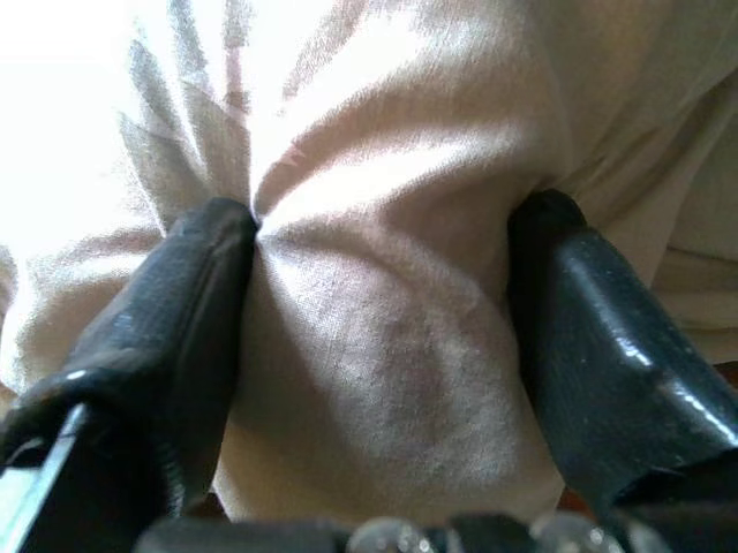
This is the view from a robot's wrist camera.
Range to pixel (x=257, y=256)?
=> Roughly 3.1 inches.
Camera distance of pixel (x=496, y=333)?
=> It's roughly 2.9 inches from the lens.
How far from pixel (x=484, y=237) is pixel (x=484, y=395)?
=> They're about 1.0 inches apart.
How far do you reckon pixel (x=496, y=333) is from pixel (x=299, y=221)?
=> Looks like 1.4 inches.
